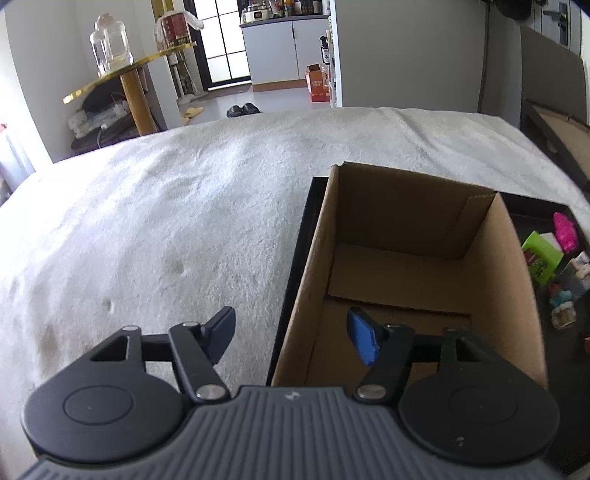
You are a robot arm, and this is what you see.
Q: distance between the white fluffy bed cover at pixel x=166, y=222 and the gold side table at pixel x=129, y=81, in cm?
76.0 cm
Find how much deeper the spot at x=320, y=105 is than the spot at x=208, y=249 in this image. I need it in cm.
151.3 cm
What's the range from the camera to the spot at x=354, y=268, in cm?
23.9 cm
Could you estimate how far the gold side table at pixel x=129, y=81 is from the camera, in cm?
70.8 cm
